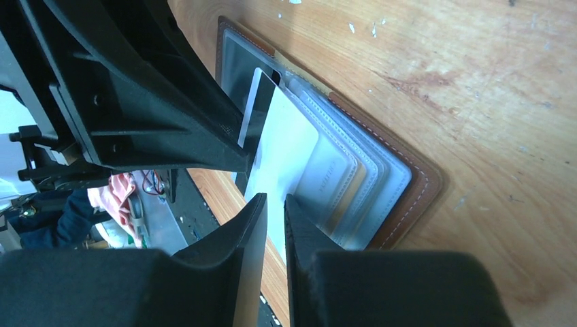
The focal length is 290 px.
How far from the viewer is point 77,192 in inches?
48.34

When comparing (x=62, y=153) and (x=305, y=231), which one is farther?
(x=62, y=153)

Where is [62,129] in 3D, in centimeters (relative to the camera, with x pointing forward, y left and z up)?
(15.0, 11.6, 1.7)

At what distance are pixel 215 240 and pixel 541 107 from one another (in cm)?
9.2

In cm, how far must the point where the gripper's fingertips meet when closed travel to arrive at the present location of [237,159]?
3.2

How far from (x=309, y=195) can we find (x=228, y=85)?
103 mm

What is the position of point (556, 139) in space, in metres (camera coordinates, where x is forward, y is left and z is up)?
(0.071, -0.066, 0.005)

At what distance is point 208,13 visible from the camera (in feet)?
0.692

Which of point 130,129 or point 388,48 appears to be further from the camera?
point 130,129

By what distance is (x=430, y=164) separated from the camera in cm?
9.9

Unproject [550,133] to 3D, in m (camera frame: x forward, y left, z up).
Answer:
(0.072, -0.065, 0.007)

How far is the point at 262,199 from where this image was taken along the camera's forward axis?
0.439 ft

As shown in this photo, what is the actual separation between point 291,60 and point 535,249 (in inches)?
4.72

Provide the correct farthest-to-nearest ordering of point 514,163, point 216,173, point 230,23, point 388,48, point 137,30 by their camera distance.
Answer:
point 216,173
point 230,23
point 137,30
point 388,48
point 514,163

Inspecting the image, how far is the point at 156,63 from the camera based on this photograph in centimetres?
15.1

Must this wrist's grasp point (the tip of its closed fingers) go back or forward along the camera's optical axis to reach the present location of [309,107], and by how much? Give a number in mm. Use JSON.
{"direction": "back", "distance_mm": 20}

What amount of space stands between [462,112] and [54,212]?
1.597m

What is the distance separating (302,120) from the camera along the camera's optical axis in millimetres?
130

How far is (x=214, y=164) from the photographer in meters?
0.166

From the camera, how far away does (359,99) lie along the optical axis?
11.7 cm

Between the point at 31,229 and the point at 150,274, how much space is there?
1.613 metres

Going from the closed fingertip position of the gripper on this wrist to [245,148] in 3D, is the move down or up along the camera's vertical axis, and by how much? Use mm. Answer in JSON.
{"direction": "up", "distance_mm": 27}

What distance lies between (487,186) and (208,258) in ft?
0.266

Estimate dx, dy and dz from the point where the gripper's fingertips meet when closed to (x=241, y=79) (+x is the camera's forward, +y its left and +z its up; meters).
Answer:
(0.031, 0.021, 0.070)

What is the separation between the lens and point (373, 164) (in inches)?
4.11

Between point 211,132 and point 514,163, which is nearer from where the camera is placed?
point 514,163

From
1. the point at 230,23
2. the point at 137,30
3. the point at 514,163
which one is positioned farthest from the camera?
the point at 230,23
